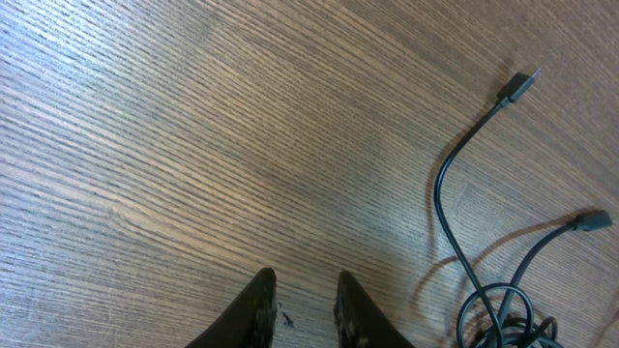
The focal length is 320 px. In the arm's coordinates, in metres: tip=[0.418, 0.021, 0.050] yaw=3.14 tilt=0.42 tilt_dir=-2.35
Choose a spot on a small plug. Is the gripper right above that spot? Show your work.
Small plug: at (594, 220)
Going straight down, the gripper lands at: (269, 223)
Offset right in the image ≈ 0.236 m
Offset up in the image ≈ -0.019 m
Image right, in the arm's axes = (cos(yaw), sin(yaw)) = (cos(3.14), sin(3.14)) = (-1.000, 0.002)
Image up, in the arm's axes = (-sin(yaw), cos(yaw)) = (-0.002, -1.000)
Move = offset right * image right + offset up * image up = 0.236 * (-1.000, 0.002) + (-0.019) * (-0.002, -1.000) = (-0.236, 0.019) m
New position = tip + move = (0.418, 0.021) + (-0.236, 0.019) = (0.182, 0.040) m
Length of the move = sqrt((-0.236)^2 + 0.019^2) = 0.237 m
Lined up (within 0.02 m)? 0.237 >= 0.02, so no
